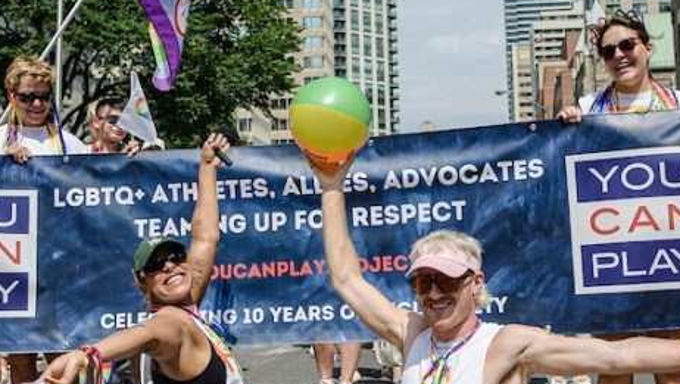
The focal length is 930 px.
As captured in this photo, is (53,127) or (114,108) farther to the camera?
(114,108)

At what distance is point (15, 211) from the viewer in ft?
17.1

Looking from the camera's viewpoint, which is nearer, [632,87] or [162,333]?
[162,333]

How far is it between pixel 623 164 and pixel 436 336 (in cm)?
199

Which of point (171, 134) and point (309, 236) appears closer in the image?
point (309, 236)

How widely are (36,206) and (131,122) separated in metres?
0.72

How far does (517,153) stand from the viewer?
15.9ft

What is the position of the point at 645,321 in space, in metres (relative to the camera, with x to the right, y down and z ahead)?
(1.51, 0.64, 4.58)

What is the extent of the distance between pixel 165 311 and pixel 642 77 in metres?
2.90

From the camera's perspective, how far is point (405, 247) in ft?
16.1

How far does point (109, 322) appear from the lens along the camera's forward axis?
5133 millimetres

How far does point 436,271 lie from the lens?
3.05 meters

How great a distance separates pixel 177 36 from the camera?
9025mm

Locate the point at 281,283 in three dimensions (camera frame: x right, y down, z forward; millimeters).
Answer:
(-317, 499, 5046)

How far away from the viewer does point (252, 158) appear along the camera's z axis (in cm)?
516

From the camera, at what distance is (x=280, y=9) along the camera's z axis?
31.6 m

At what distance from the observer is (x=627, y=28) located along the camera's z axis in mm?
4773

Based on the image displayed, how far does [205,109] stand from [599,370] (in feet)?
83.5

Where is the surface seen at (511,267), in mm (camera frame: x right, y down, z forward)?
(882, 388, 4760)

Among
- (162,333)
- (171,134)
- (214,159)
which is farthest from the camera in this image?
(171,134)

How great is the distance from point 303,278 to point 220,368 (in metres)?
1.63

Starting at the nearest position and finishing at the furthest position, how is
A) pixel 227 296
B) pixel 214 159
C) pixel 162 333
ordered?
1. pixel 162 333
2. pixel 214 159
3. pixel 227 296

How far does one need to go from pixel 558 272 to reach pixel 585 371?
187cm
